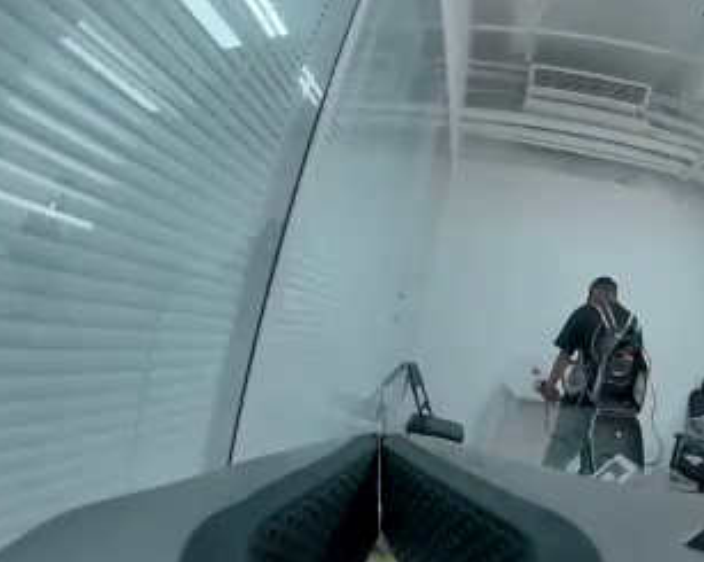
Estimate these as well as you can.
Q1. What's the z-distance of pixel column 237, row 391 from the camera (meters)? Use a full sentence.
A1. Pixel column 237, row 391 is at a depth of 0.49 m.

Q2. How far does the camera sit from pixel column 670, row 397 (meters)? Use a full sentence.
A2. In camera coordinates, pixel column 670, row 397 has a depth of 1.97 m.

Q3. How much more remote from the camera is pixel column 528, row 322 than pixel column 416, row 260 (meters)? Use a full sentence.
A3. The front-to-back separation from pixel column 416, row 260 back to pixel column 528, row 322 is 0.63 m.

